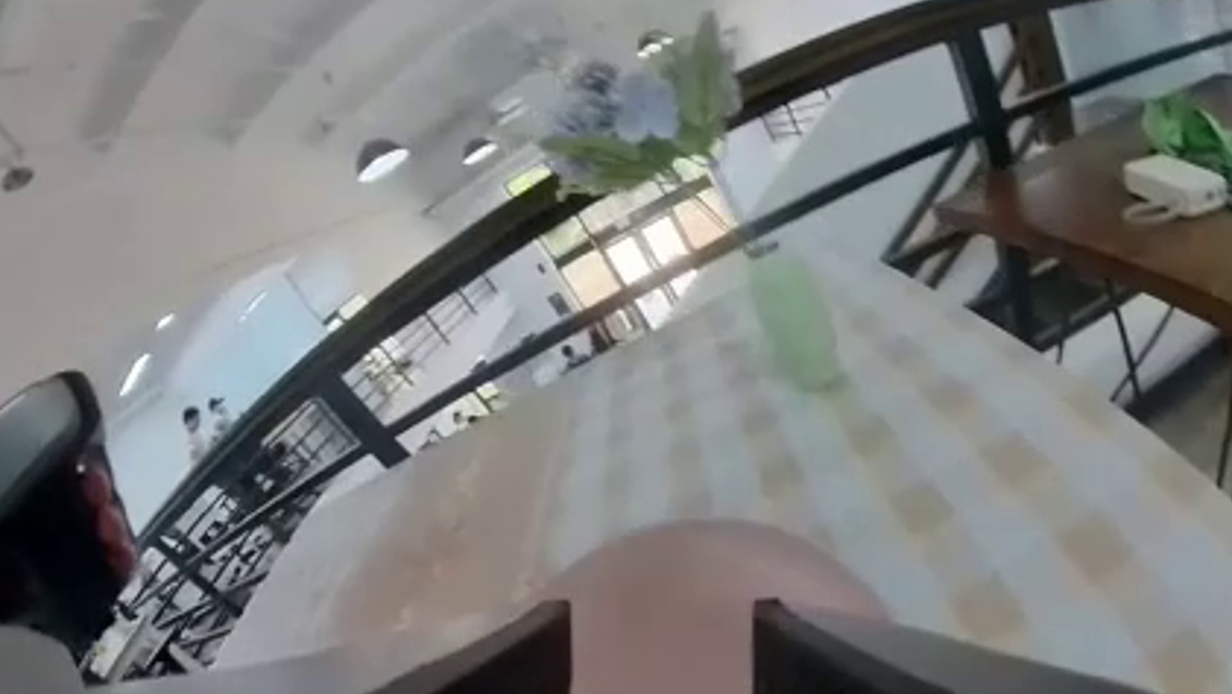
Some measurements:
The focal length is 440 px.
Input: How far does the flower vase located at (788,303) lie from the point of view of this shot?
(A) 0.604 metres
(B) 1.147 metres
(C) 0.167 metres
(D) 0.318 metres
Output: D
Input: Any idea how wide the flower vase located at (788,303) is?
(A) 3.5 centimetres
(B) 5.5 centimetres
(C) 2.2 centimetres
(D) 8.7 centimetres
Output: B
